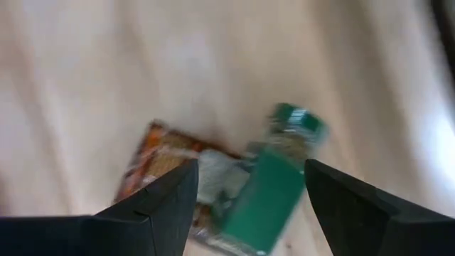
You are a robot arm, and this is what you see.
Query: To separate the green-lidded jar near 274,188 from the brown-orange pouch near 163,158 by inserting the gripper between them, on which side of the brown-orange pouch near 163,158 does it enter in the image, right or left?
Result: right
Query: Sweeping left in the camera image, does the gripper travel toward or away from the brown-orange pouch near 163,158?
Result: toward
